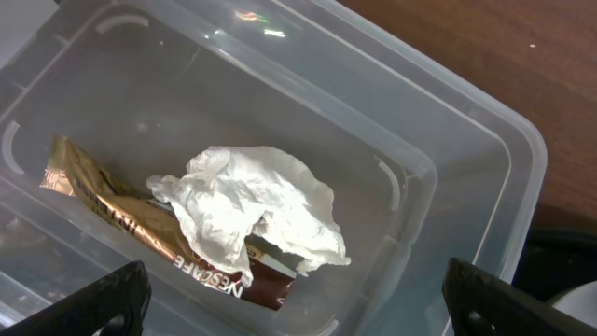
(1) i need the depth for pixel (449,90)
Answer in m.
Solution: 0.156 m or so.
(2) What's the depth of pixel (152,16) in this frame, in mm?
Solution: Roughly 246 mm from the viewpoint.
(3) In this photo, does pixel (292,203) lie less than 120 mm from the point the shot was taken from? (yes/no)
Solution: no
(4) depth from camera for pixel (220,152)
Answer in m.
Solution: Close to 0.178 m.
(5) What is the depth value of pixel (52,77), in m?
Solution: Estimated at 0.228 m.
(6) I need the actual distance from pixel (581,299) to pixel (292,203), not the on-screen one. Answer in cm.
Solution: It comes to 22.5 cm.
